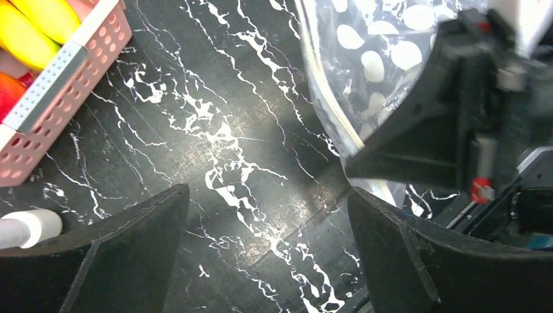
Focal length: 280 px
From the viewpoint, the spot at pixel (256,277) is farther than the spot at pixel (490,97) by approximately 160 millimeters.
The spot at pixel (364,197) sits 125 millimeters from the camera.
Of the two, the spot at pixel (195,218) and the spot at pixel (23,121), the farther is the spot at pixel (195,218).
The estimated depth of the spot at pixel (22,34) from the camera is 229 millimeters.
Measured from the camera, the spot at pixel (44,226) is 236 millimeters away.
